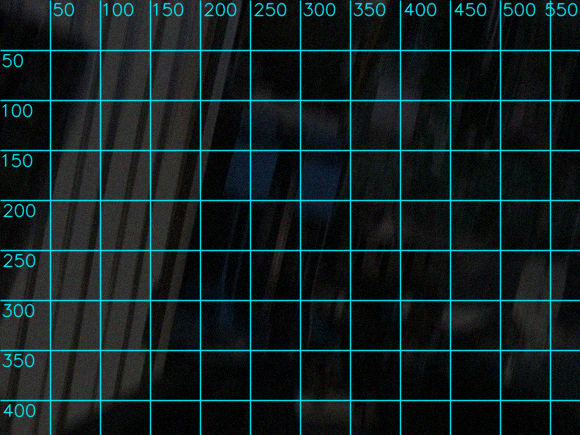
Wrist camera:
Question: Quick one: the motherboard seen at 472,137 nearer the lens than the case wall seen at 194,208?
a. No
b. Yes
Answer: a. No

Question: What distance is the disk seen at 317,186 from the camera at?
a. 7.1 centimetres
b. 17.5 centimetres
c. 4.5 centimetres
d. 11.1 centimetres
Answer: b. 17.5 centimetres

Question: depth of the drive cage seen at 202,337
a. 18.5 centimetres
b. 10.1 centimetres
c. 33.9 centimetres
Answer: a. 18.5 centimetres

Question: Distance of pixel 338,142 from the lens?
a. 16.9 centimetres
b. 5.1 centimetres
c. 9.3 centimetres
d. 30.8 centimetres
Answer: a. 16.9 centimetres

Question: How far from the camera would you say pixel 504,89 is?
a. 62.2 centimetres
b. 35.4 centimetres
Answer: b. 35.4 centimetres

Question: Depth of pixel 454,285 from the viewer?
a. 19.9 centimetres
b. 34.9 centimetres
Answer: b. 34.9 centimetres

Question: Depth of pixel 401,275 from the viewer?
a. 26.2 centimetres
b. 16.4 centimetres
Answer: a. 26.2 centimetres

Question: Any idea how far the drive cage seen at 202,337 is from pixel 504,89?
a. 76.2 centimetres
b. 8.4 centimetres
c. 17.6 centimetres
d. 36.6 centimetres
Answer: d. 36.6 centimetres

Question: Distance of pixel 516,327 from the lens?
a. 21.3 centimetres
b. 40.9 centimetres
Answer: a. 21.3 centimetres

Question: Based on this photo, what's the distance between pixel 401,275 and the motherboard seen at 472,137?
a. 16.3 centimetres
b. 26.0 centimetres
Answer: a. 16.3 centimetres

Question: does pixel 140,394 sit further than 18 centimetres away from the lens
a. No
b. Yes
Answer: a. No

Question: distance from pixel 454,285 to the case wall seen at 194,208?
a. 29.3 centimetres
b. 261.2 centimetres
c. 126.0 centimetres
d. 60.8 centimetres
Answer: a. 29.3 centimetres

